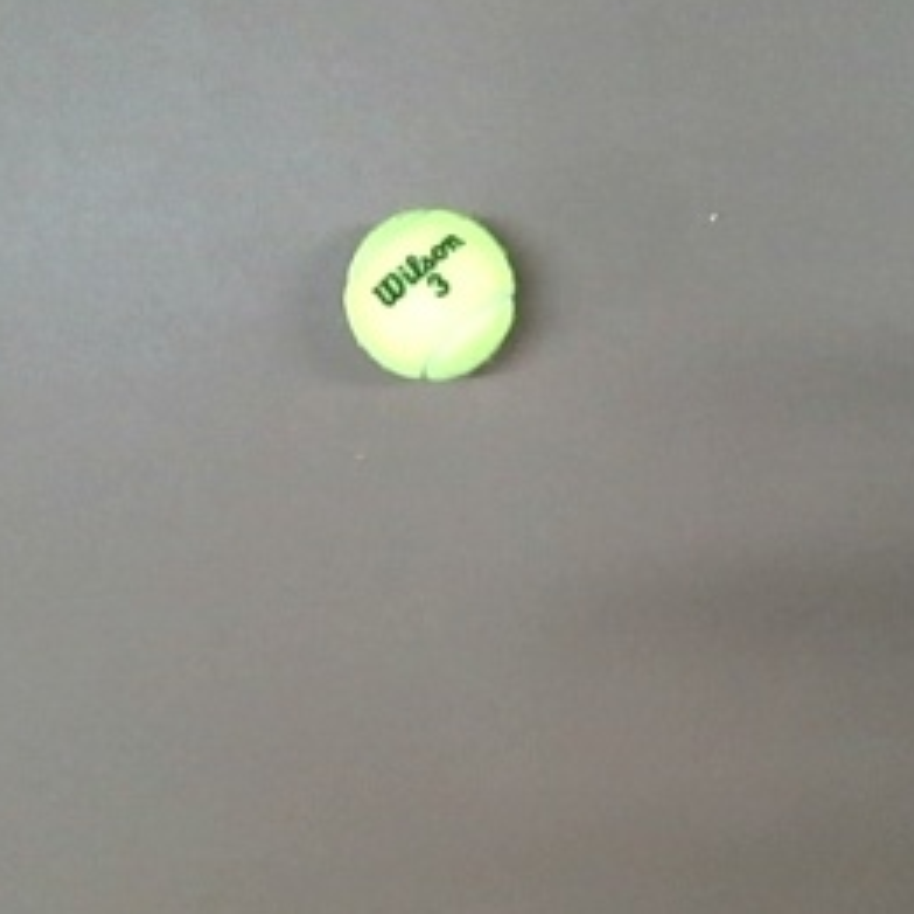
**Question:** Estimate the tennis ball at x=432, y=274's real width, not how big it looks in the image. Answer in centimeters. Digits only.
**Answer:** 6.6

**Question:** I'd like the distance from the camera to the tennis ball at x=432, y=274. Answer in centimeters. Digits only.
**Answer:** 52.4

